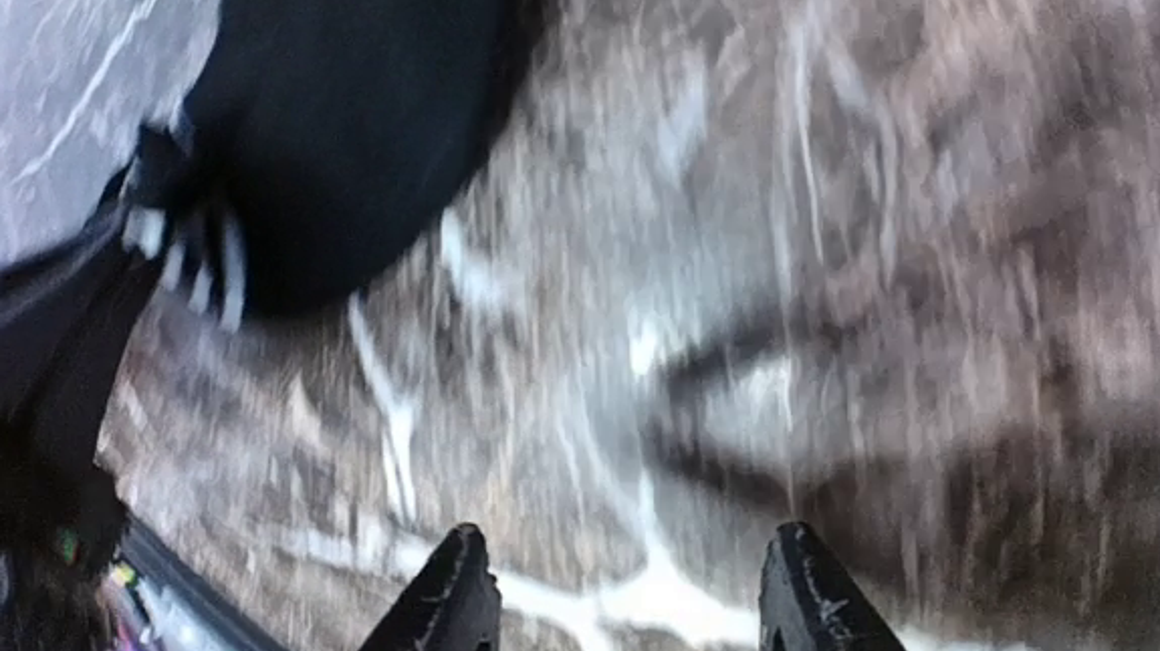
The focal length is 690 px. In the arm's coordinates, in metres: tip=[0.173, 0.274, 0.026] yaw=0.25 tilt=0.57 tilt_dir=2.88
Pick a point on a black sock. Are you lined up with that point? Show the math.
Black sock: at (364, 33)
Where the gripper would land: (681, 544)
Offset right in the image ≈ -0.052 m
Offset up in the image ≈ 0.084 m
Image right, in the arm's axes = (cos(yaw), sin(yaw)) = (cos(0.25), sin(0.25)) = (0.969, 0.247)
Image up, in the arm's axes = (-sin(yaw), cos(yaw)) = (-0.247, 0.969)
Move = offset right × image right + offset up × image up = -0.052 × (0.969, 0.247) + 0.084 × (-0.247, 0.969) = (-0.071, 0.069) m
Target = tip + move = (0.173, 0.274) + (-0.071, 0.069) = (0.102, 0.343) m
Distance to move = √((-0.071)² + 0.069²) = 0.099 m
Lined up (within 0.02 m)? 0.099 ≥ 0.02, so no
